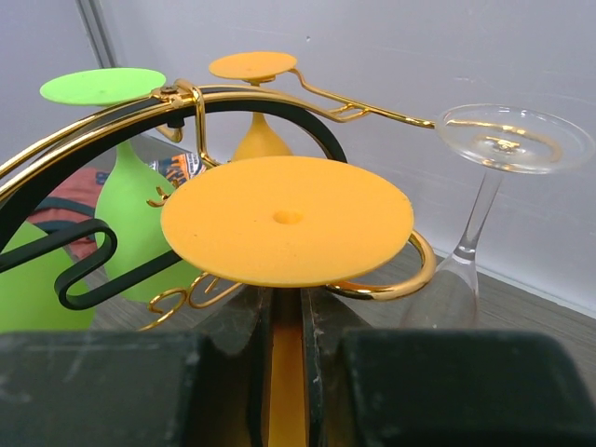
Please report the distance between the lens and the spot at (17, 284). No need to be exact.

About 0.22 m

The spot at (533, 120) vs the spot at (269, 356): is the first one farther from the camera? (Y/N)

Y

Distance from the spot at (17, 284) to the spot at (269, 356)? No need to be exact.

About 0.20 m

